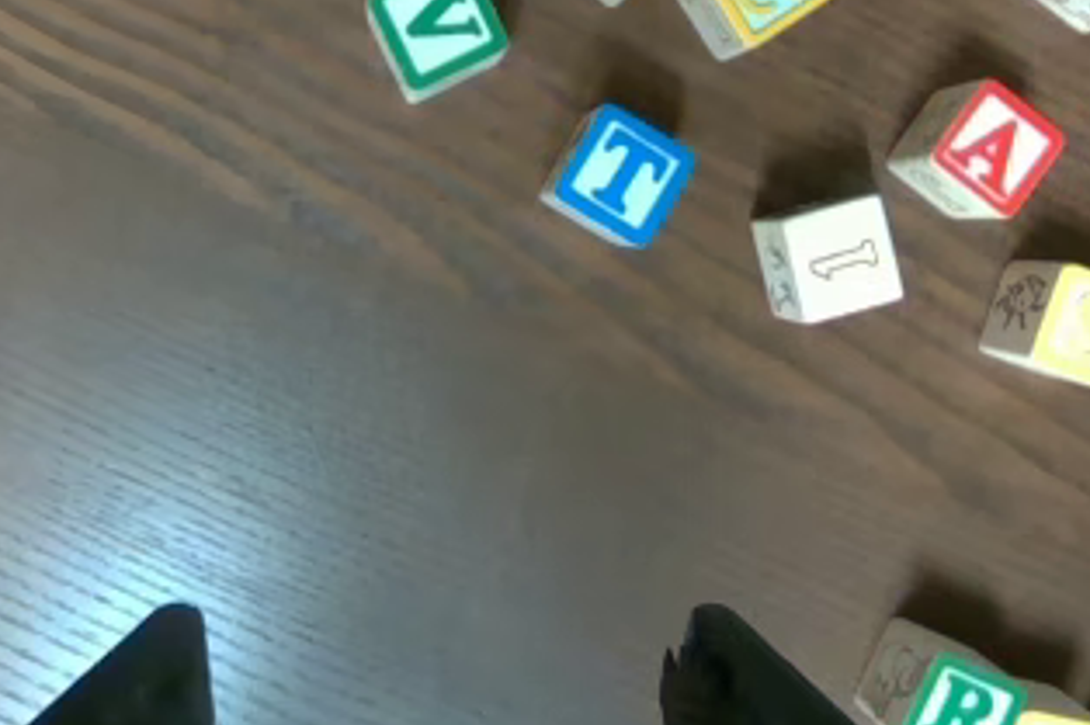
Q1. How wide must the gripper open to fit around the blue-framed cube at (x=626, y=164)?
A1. About 32mm.

